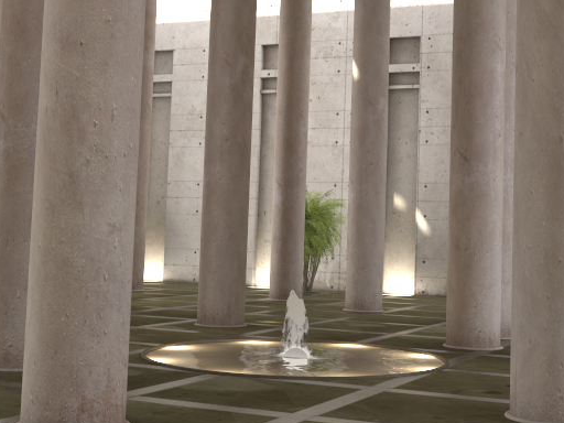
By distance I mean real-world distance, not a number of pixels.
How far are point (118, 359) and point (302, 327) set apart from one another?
5174mm

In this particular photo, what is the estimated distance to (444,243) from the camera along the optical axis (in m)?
27.0

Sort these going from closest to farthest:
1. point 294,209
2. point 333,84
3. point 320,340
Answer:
point 320,340 → point 294,209 → point 333,84

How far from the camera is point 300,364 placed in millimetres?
12004

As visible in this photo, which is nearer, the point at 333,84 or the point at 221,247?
the point at 221,247

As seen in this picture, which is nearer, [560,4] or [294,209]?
[560,4]

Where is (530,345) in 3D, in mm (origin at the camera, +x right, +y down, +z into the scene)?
(2163, 1165, 8471)

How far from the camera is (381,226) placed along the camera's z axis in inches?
822

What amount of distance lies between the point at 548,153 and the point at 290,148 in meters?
15.3

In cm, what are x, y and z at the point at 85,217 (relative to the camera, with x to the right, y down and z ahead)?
(-149, 4, 755)

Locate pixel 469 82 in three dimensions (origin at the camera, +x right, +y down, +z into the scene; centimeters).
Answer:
(277, -191, 1419)

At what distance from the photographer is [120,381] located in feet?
25.5

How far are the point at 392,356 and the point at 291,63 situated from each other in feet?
39.4

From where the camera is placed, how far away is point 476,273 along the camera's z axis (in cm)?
1408

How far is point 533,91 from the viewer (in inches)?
336

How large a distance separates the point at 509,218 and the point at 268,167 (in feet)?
48.2

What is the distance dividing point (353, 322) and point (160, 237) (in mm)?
14371

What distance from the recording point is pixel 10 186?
10.9 m

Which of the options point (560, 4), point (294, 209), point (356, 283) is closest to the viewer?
point (560, 4)

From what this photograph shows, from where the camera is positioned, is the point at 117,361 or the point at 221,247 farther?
the point at 221,247

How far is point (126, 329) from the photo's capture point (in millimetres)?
7832

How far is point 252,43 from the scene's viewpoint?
1679cm

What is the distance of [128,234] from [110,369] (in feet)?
3.44
